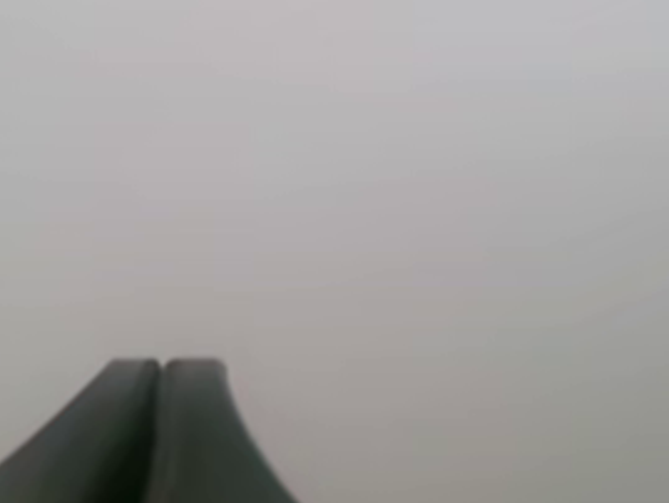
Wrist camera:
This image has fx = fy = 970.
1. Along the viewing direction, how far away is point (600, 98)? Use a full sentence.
In camera coordinates, point (600, 98) has a depth of 19.5 inches.
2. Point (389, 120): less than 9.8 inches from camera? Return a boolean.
False
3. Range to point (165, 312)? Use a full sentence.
Looking through the camera, point (165, 312) is about 19.0 inches away.
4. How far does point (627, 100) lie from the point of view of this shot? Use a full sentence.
As far as I can tell, point (627, 100) is 19.6 inches from the camera.
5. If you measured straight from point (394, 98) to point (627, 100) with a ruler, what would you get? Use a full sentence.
Measured point to point, point (394, 98) and point (627, 100) are 4.7 inches apart.
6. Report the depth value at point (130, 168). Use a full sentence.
As far as I can tell, point (130, 168) is 18.6 inches from the camera.
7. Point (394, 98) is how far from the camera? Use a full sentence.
The z-distance from the camera to point (394, 98) is 19.1 inches.
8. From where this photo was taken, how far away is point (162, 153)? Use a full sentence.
In camera coordinates, point (162, 153) has a depth of 18.7 inches.
